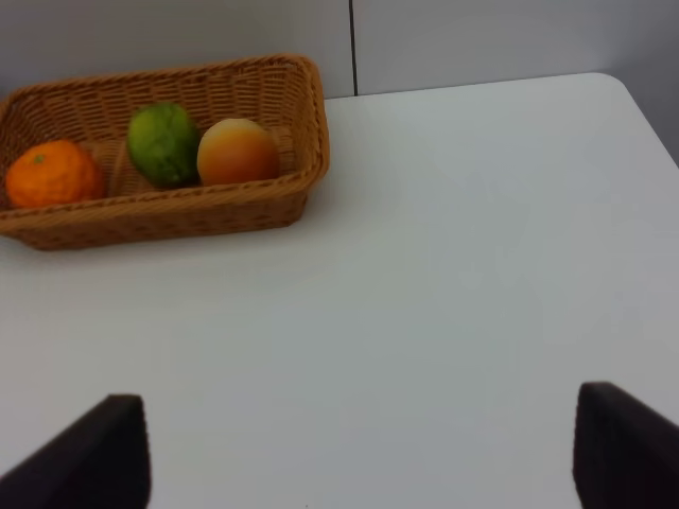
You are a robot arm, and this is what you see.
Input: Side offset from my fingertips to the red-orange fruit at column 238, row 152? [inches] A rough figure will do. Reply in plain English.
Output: With respect to the gripper tips, the lateral displacement of the red-orange fruit at column 238, row 152 is 3in left.
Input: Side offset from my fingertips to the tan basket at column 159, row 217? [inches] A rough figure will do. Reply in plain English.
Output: With respect to the gripper tips, the lateral displacement of the tan basket at column 159, row 217 is 5in left.
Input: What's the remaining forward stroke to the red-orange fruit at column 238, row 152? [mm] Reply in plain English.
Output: For the fingertips to be even with the red-orange fruit at column 238, row 152, the arm must advance 416mm.
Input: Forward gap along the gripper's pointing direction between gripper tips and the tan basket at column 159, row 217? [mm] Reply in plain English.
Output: The tan basket at column 159, row 217 lies ahead of the gripper tips, along the gripper axis, by 391mm.
